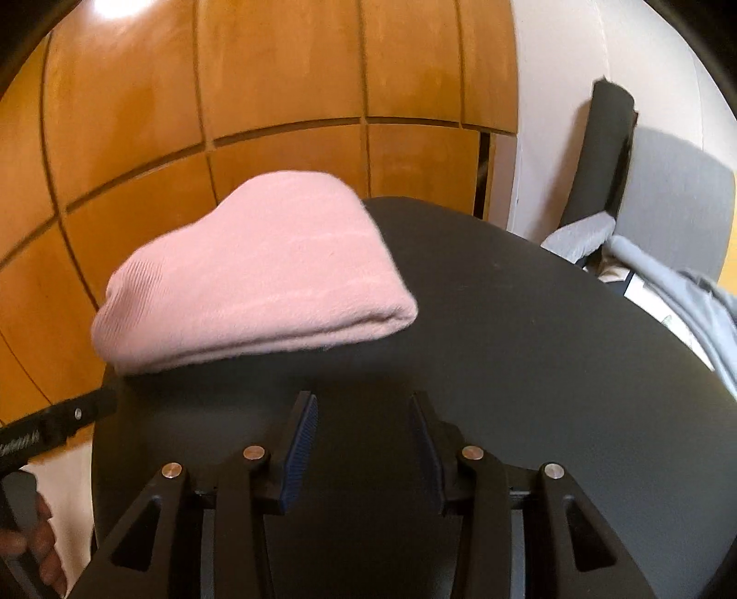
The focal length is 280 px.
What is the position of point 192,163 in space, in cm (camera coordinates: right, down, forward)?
(-39.7, -37.0, 50.4)

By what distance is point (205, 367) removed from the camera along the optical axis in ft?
0.644

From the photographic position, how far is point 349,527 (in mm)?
113

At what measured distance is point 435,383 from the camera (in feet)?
0.590

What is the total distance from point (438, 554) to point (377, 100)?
0.953 meters

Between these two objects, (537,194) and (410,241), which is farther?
(537,194)

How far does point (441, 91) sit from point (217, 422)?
1104 millimetres

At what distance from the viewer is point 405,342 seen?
21.0 centimetres

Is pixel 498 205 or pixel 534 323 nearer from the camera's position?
pixel 534 323

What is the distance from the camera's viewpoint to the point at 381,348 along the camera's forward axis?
0.205 meters

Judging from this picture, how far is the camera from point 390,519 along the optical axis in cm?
11.5

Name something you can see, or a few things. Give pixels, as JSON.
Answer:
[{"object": "folded pink knit sweater", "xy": [258, 271]}, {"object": "grey panel", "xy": [673, 207]}]

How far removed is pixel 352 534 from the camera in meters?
0.110

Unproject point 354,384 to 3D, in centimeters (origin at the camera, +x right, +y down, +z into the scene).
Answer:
(-0.5, 4.1, 18.3)

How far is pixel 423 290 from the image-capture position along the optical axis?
25.8cm

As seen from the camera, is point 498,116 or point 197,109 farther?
point 498,116

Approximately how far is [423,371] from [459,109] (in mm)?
1080

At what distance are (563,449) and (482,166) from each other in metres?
1.215
